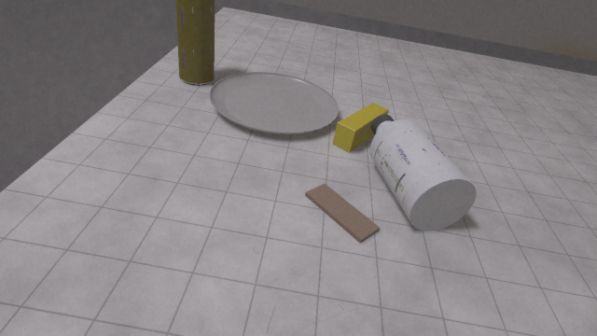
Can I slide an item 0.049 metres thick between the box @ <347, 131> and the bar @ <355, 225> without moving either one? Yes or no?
yes
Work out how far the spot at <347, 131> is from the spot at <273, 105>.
roughly 0.134 metres
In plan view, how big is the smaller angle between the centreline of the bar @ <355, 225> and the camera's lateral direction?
roughly 49°
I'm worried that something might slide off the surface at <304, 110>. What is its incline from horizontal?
roughly 0°
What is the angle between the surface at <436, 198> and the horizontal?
roughly 90°
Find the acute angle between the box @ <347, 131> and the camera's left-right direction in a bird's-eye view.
roughly 51°
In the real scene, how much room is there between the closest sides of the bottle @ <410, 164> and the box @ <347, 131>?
roughly 0.005 metres
